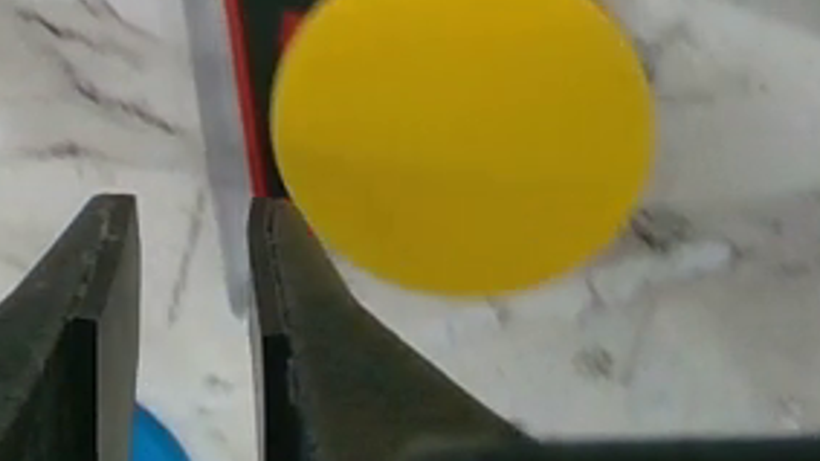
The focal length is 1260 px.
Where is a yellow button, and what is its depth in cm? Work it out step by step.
Pixel: (465, 102)
Edges: (270, 121), (653, 121)
Size in the image = 653 - 270 = 383 px
True size ≈ 5.0 cm
Depth = focal length × true size / size in the image = 1260 × 5.0 / 383 = 16.4 cm
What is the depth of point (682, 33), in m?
0.171
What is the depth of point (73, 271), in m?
0.116
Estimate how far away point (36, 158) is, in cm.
19.9
